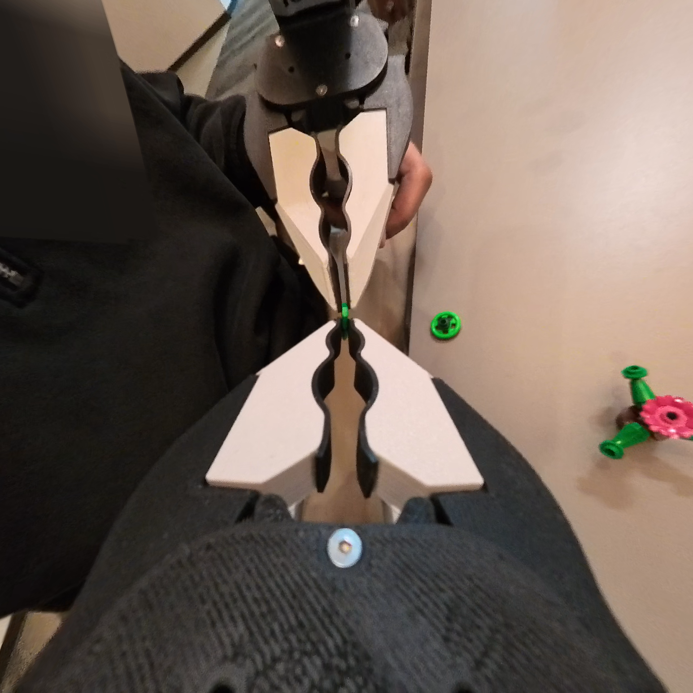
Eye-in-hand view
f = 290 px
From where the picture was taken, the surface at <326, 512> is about 211 millimeters away.
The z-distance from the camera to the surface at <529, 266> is 177 millimeters.
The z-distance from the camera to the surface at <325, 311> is 276 millimeters.
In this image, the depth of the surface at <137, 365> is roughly 176 millimeters.
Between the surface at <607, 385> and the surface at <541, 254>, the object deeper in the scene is the surface at <541, 254>.
